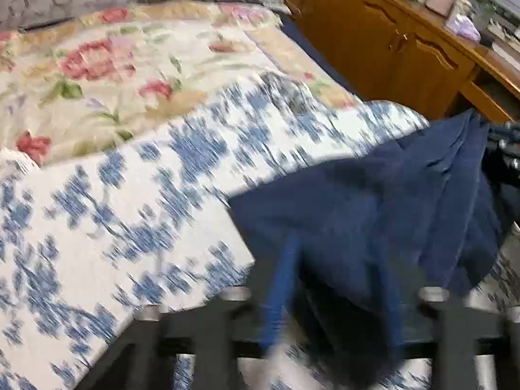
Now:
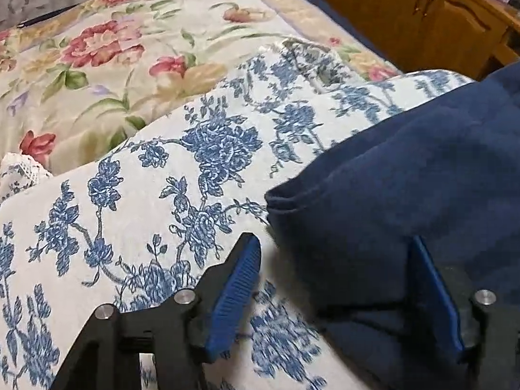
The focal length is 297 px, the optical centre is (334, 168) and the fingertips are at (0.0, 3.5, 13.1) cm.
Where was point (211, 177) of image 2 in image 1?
[190, 171]
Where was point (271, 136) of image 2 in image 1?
[235, 147]
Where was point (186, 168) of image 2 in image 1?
[172, 163]
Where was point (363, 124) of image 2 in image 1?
[307, 144]
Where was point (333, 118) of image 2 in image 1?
[285, 138]
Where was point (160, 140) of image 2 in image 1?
[153, 141]
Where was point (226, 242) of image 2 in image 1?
[198, 216]
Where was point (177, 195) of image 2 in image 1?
[164, 180]
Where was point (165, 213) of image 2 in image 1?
[155, 192]
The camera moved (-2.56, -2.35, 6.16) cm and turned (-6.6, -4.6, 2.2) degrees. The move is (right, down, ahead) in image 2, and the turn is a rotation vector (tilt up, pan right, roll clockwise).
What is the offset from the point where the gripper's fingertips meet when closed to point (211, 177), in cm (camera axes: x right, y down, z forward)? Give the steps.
Match in image 1: (190, 171)
Lens distortion: noticeable, but triangulation still works here
With the camera's turn undone = (190, 171) rotated by (6.6, 4.6, -2.2) degrees = (217, 142)
Disparity in y = 142 - 177 = -35 px
Pixels from centre = 142 - 168 = -26 px
Depth = (focal length * move down - pixels from centre * move ahead) / disparity = (297 * (-2.35) - (-26) * 6.16) / (-35) = (-697.95 - (-160.16)) / (-35) = -537.79 / (-35) = 15.4 cm
Right of the camera ≈ -6.8 cm
Down from the camera ≈ 0.5 cm
From the fingertips = (right, down, depth) - fingertips = (-6.8, 0.5, 15.4) - (0.0, 3.5, 13.1) = (-6.8, -3.0, 2.3) cm
Between the fingers? no
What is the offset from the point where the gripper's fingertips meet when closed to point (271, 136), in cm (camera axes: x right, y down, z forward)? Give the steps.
Match in image 1: (235, 147)
Lens distortion: small
With the camera's turn undone = (235, 147) rotated by (6.6, 4.6, -2.2) degrees = (258, 116)
Disparity in y = 116 - 136 = -20 px
Pixels from centre = 116 - 168 = -52 px
Depth = (focal length * move down - pixels from centre * move ahead) / disparity = (297 * (-2.35) - (-52) * 6.16) / (-20) = (-697.95 - (-320.32)) / (-20) = -377.63 / (-20) = 18.9 cm
Right of the camera = (x - centre x) * depth / focal length = (271 - 334) * 18.9 / 297 = -4.0 cm
Down from the camera = (y - centre y) * depth / focal length = (136 - 168) * 18.9 / 297 = -2.0 cm
From the fingertips = (right, down, depth) - fingertips = (-4.0, -2.0, 18.9) - (0.0, 3.5, 13.1) = (-4.0, -5.5, 5.8) cm
Between the fingers? no
